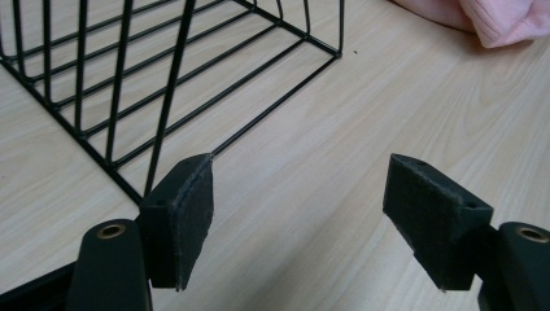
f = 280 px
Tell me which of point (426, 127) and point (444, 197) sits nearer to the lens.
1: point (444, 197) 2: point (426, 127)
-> 1: point (444, 197)
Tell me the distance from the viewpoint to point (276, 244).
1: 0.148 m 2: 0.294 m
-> 1: 0.148 m
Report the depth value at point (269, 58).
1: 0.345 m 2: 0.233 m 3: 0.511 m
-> 2: 0.233 m
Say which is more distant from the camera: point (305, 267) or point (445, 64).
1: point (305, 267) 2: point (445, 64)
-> 2: point (445, 64)
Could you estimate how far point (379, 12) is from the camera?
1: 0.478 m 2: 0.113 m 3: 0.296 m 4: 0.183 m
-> 3: 0.296 m
